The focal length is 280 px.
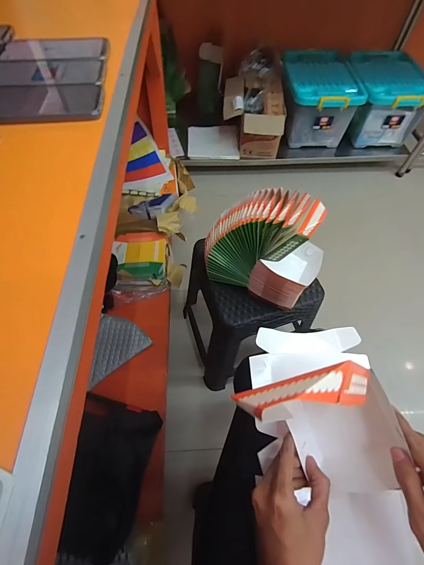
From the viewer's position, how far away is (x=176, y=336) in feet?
3.49

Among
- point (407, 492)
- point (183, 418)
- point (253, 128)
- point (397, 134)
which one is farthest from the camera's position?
point (397, 134)

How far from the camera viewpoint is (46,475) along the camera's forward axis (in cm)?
17.8

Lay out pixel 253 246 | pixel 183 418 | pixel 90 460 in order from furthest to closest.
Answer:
1. pixel 183 418
2. pixel 90 460
3. pixel 253 246

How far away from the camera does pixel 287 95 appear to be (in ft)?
4.76

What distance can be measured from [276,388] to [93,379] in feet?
2.41

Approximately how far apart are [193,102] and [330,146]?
86.1 centimetres

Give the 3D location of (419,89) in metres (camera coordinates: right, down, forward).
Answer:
(1.035, -0.964, 1.417)

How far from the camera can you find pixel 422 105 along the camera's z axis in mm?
1331

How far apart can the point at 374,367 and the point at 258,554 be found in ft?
6.24

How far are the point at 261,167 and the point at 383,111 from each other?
628 mm

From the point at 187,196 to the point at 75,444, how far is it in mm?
915

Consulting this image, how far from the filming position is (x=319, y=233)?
6.012ft

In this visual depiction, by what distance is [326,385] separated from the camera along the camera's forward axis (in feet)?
0.68

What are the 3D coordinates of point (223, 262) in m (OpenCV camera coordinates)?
(0.026, -0.044, 0.633)

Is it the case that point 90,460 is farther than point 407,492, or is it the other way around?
point 90,460

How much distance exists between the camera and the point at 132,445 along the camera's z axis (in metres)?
0.71

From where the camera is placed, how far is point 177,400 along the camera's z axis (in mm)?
964

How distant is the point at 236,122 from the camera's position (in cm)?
151.0

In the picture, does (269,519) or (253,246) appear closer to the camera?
(269,519)

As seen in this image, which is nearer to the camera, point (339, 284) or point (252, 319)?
point (252, 319)

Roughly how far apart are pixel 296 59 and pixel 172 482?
199.6 centimetres

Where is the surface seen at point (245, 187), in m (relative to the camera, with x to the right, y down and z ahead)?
(0.187, -0.540, 1.608)
